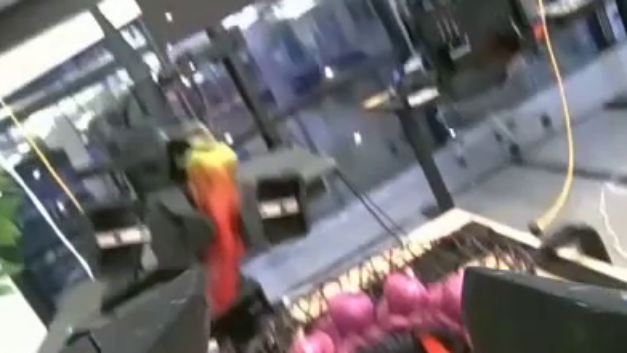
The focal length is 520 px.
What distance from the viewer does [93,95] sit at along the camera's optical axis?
3.410 m

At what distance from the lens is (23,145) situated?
3339 mm

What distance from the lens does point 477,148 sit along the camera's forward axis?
3644mm

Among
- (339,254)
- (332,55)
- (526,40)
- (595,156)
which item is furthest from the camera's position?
(332,55)

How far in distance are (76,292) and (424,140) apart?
1928 mm

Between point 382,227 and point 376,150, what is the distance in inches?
31.23

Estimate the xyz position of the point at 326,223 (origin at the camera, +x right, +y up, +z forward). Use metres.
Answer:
(0.090, -0.349, 3.818)

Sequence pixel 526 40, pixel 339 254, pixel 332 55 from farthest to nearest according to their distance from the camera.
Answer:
pixel 332 55 → pixel 339 254 → pixel 526 40

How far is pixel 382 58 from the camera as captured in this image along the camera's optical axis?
3.795 m

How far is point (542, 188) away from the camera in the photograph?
9.136 feet

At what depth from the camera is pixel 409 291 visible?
22.33 inches

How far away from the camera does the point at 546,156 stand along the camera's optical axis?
3135 mm

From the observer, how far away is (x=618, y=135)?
294.5cm

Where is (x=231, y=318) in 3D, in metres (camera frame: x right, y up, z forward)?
(-0.107, -0.186, 0.669)

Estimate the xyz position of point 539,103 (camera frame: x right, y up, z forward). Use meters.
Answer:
(1.601, 0.515, 3.777)

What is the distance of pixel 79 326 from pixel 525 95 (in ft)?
11.709

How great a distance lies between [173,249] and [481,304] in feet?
1.135

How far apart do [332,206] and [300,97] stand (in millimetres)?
836

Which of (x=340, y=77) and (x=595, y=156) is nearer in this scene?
(x=595, y=156)

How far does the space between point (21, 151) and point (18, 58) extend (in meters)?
0.598

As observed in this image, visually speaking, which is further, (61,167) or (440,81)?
(61,167)

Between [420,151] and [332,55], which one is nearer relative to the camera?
[420,151]

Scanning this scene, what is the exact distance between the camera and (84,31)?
329.3 cm
